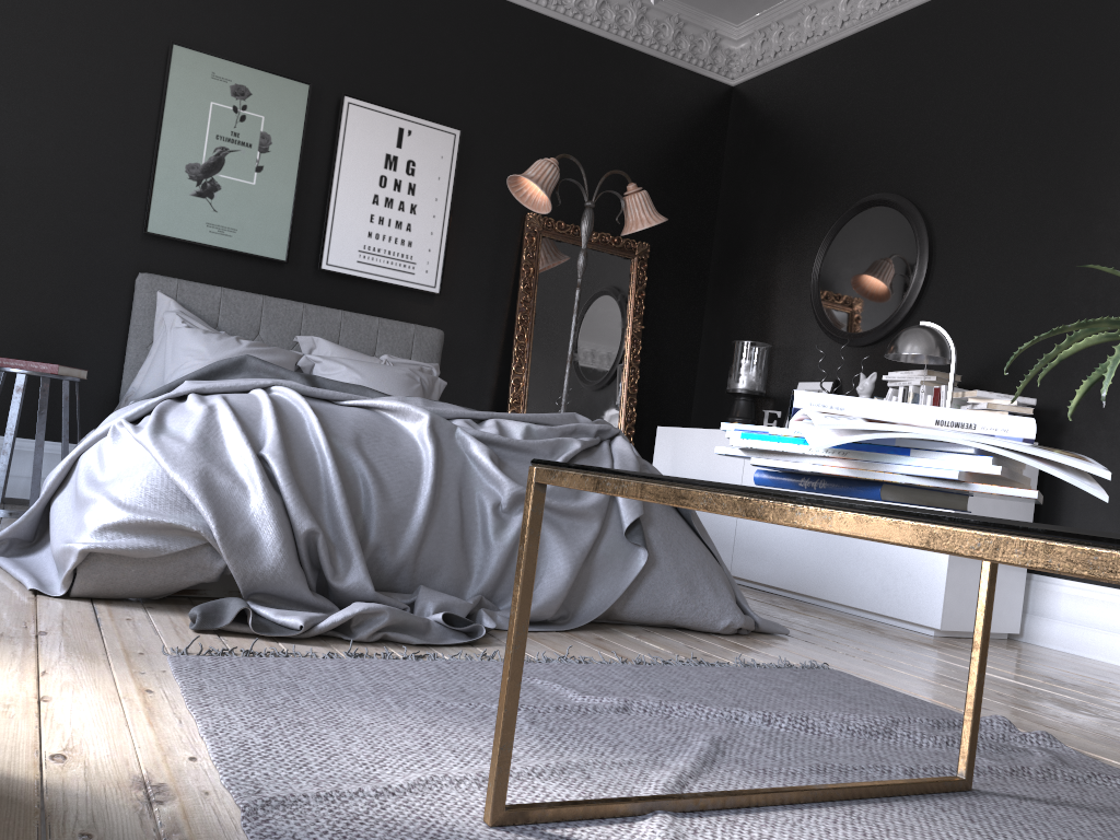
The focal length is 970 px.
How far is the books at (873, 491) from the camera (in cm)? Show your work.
Endpoints: (753, 476), (967, 502)
Real size ≈ 28.6 cm
Size in the image = √((967 - 753)² + (502 - 476)²) = 216 px
Depth = focal length · real size / size in the image = 970 · 28.6 / 216 = 128.4 cm
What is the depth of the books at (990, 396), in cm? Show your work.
Endpoints: (953, 394), (1036, 400)
Real size ≈ 40.1 cm
Size in the image = √((1036 - 953)² + (400 - 394)²) = 83 px
Depth = focal length · real size / size in the image = 970 · 40.1 / 83 = 468.6 cm
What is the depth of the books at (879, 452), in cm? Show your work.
Endpoints: (727, 437), (999, 465)
Real size ≈ 35.7 cm
Size in the image = √((999 - 727)² + (465 - 437)²) = 273 px
Depth = focal length · real size / size in the image = 970 · 35.7 / 273 = 126.8 cm
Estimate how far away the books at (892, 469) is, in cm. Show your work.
Endpoints: (715, 448), (1029, 482)
Real size ≈ 40.6 cm
Size in the image = √((1029 - 715)² + (482 - 448)²) = 316 px
Depth = focal length · real size / size in the image = 970 · 40.6 / 316 = 124.6 cm
